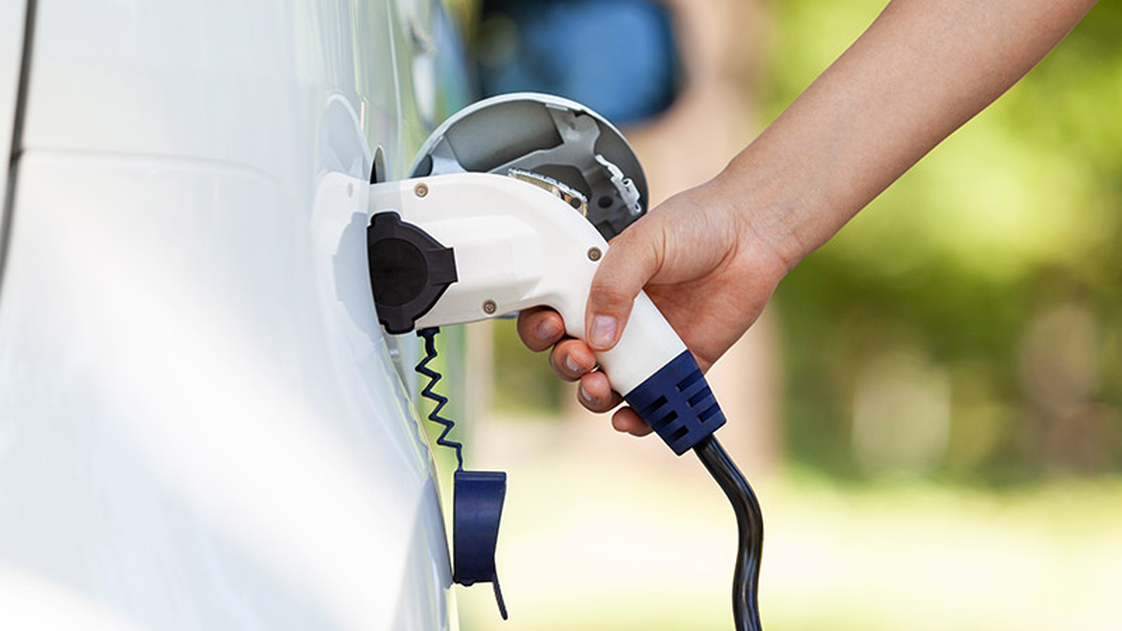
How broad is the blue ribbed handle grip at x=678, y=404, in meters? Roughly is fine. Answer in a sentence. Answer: The estimated width of the blue ribbed handle grip at x=678, y=404 is 0.04 m.
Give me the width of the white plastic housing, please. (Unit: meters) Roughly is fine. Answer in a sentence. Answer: The width of the white plastic housing is 0.06 m.
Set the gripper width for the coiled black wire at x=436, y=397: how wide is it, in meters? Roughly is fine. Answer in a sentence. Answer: The coiled black wire at x=436, y=397 measures 0.01 m across.
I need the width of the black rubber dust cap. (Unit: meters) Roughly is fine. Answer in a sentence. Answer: The real-world width of the black rubber dust cap is close to 0.05 m.
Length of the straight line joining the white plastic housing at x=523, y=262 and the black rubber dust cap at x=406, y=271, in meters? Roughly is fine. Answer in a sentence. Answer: The distance of the white plastic housing at x=523, y=262 from the black rubber dust cap at x=406, y=271 is about 0.06 m.
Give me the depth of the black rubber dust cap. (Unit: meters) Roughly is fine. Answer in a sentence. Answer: The depth at the black rubber dust cap is 0.81 m.
